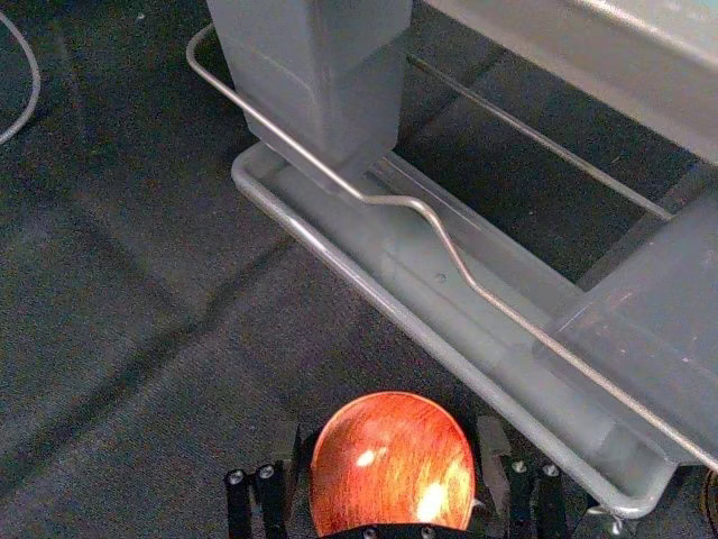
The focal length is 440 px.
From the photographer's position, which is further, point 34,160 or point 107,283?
point 34,160

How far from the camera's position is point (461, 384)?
0.20 meters

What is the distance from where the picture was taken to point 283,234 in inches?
8.81

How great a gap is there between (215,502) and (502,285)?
15.6 centimetres

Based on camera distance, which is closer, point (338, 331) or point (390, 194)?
point (338, 331)

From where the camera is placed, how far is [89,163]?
24.1 cm

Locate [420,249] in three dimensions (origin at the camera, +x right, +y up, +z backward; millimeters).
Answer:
(30, 10, -214)

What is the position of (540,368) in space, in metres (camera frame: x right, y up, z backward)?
(0.078, -0.042, -0.188)

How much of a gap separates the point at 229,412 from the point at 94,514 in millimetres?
64

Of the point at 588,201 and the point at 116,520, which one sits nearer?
the point at 116,520

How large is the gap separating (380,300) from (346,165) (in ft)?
0.20

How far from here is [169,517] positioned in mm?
177

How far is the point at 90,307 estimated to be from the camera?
210 millimetres

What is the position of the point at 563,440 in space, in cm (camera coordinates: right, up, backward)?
(8.3, -6.8, -17.6)

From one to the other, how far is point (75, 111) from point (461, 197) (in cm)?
22.8

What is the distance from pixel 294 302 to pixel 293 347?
0.02 metres

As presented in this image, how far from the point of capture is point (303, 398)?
0.19 m

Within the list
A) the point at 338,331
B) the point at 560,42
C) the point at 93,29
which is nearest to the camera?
the point at 560,42

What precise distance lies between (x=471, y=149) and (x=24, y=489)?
0.27 meters

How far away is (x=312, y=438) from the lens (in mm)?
186

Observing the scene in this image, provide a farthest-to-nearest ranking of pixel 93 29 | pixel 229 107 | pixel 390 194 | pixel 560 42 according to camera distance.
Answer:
1. pixel 93 29
2. pixel 229 107
3. pixel 390 194
4. pixel 560 42

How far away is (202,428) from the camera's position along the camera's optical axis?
19.0 cm

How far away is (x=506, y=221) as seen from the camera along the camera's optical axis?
0.24 m
